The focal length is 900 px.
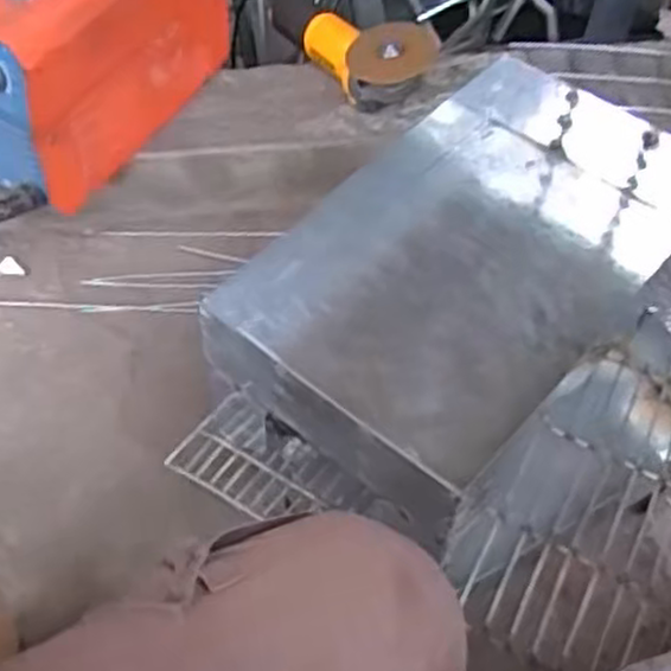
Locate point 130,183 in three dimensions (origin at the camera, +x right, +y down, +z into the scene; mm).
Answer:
(-235, -175, 1027)

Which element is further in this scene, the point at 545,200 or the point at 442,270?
the point at 545,200

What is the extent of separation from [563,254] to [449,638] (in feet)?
1.202

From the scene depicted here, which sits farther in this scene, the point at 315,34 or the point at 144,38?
the point at 315,34

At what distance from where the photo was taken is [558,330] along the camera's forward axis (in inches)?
27.16

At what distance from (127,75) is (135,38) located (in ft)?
0.125

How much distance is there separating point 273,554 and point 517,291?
0.335 m

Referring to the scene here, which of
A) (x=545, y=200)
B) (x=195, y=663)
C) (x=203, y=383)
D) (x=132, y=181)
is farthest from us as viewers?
(x=132, y=181)

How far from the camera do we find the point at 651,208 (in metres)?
0.762

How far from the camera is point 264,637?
0.404 m

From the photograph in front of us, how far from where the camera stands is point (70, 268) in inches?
40.76

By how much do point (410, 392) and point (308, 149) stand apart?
482 mm

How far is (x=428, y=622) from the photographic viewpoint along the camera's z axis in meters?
0.444

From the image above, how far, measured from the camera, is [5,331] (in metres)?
0.989

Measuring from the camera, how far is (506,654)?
2.031ft

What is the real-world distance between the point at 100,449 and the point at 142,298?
0.656ft

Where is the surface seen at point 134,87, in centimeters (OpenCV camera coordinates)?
(-20.9, -25.8, 93.1)

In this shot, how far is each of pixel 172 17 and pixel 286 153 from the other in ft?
0.627

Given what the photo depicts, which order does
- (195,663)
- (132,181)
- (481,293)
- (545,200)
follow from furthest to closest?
(132,181) → (545,200) → (481,293) → (195,663)

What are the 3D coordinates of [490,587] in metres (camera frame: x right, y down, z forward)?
(0.114, 0.186, 0.660)

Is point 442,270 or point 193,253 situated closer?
point 442,270

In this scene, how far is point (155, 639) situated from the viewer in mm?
394

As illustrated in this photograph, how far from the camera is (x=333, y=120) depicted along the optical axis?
1060mm
